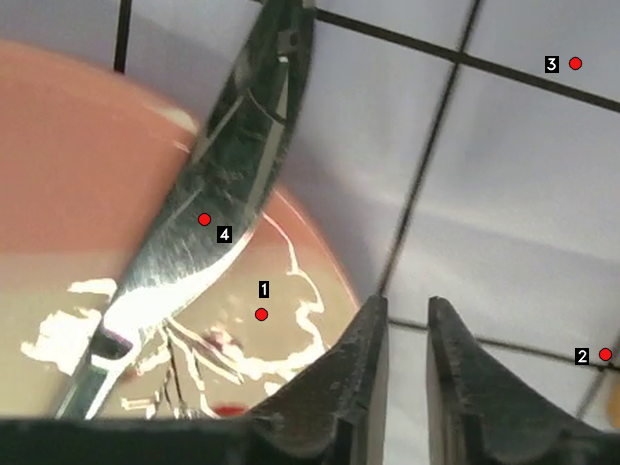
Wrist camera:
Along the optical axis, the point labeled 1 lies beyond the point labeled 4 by 1in.
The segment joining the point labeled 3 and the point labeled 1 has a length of 4in.
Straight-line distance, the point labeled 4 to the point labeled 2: 5in.
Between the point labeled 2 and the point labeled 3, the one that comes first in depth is the point labeled 3.
